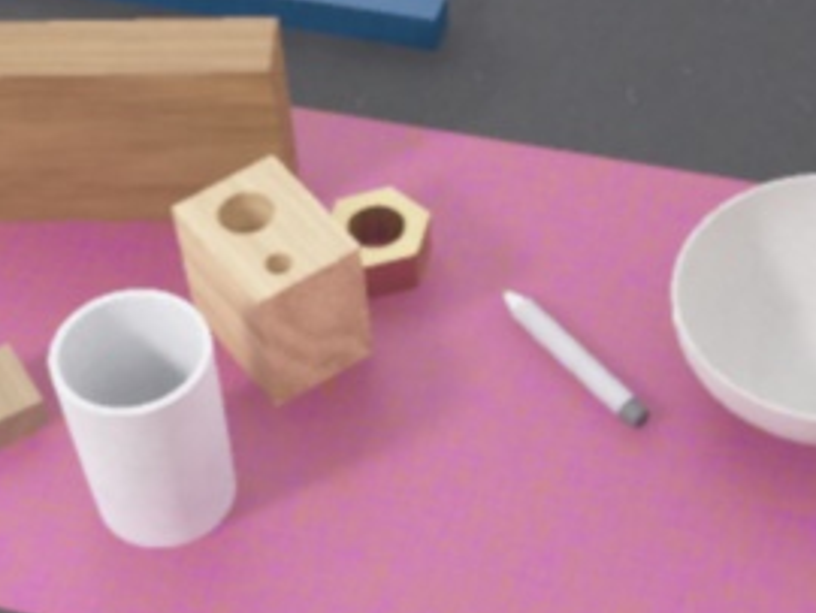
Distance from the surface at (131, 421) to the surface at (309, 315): 4.0 inches
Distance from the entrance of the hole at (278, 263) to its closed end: 0.4 inches
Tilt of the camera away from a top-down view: 42 degrees
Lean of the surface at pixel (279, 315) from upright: 0 degrees
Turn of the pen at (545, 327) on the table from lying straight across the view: 54 degrees
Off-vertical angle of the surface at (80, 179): 0 degrees
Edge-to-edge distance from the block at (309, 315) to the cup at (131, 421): 1.1 inches
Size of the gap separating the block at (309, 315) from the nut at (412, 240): 0.3 inches
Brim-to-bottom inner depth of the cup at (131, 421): 2.9 inches
